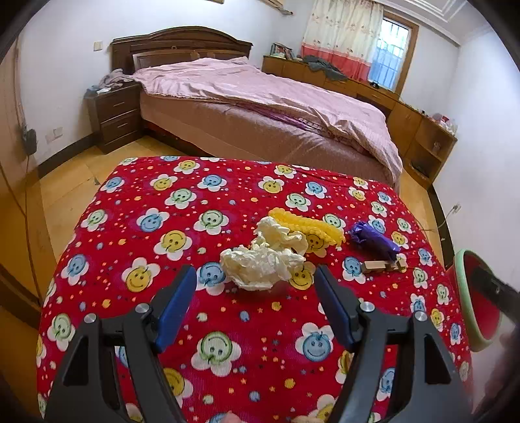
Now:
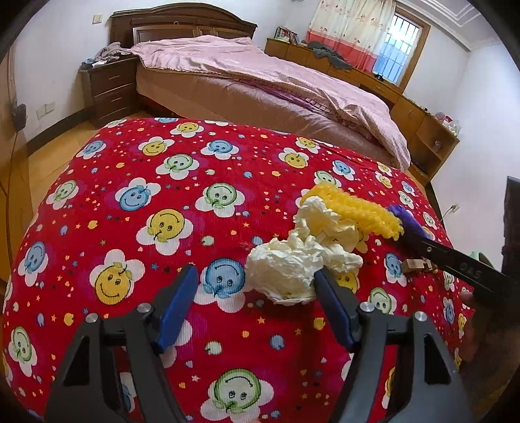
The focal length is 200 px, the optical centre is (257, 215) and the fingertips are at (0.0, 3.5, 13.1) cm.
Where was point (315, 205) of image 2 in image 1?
[267, 222]
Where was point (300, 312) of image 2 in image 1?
[262, 297]
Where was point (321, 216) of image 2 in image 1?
[273, 229]
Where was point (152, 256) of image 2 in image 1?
[164, 261]
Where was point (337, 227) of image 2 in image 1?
[286, 237]
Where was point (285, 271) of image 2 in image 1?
[243, 263]
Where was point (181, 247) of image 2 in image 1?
[184, 255]
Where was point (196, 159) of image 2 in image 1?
[194, 192]
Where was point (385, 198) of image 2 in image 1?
[354, 210]
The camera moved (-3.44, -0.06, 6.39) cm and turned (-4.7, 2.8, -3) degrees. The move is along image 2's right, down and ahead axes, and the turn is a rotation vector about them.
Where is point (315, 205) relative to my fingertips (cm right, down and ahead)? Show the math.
In image 1: (267, 222)
Lens distortion: small
Without the rotation = (267, 222) rotated by (4.7, -2.8, 3) degrees = (257, 206)
Shift in x = 257 - 315 = -58 px
Pixels from centre = 257 - 257 = 0 px
Depth = (focal length * move right - pixels from centre * move ahead) / shift = (200 * (-3.44) - 0 * 6.39) / (-58) = (-688 - 0) / (-58) = -688 / (-58) = 11.9 cm
Right of the camera = (x - centre x) * depth / focal length = (315 - 257) * 11.9 / 200 = 3.5 cm
Down from the camera = (y - centre y) * depth / focal length = (205 - 215) * 11.9 / 200 = -0.6 cm
From the fingertips = (right, down, depth) - fingertips = (3.5, -0.6, 11.9) - (0.0, 3.5, 13.1) = (3.5, -4.1, -1.2) cm
Between the fingers? no
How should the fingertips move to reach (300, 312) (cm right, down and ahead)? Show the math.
In image 1: (262, 297)
Lens distortion: large, but it mostly cancels out here
Without the rotation = (262, 297) rotated by (4.7, -2.8, 3) degrees = (248, 278)
Shift in x = 248 - 300 = -52 px
Pixels from centre = 248 - 257 = -9 px
Depth = (focal length * move right - pixels from centre * move ahead) / shift = (200 * (-3.44) - (-9) * 6.39) / (-52) = (-688 - (-57.51)) / (-52) = -630.49 / (-52) = 12.1 cm
Right of the camera: about 2.9 cm
Down from the camera: about 6.5 cm
From the fingertips = (right, down, depth) - fingertips = (2.9, 6.5, 12.1) - (0.0, 3.5, 13.1) = (2.9, 3.0, -1.0) cm
Between the fingers? no
